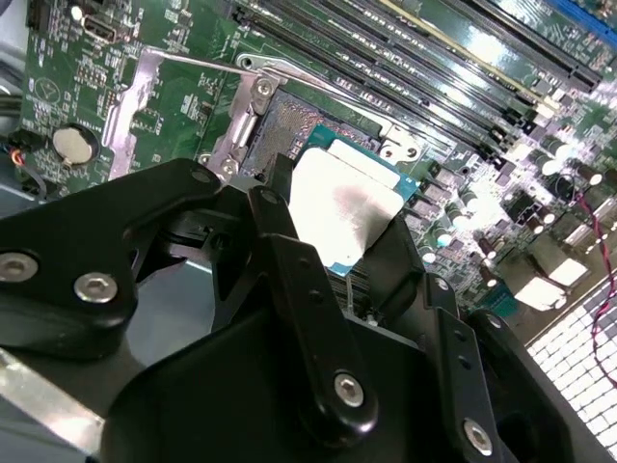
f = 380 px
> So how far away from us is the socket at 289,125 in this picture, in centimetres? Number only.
19.3
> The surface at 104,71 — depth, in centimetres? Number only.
18.5
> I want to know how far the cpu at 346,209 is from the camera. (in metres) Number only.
0.151
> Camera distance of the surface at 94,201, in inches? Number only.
3.2
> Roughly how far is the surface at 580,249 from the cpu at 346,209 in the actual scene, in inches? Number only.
5.9
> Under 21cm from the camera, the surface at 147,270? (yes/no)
yes
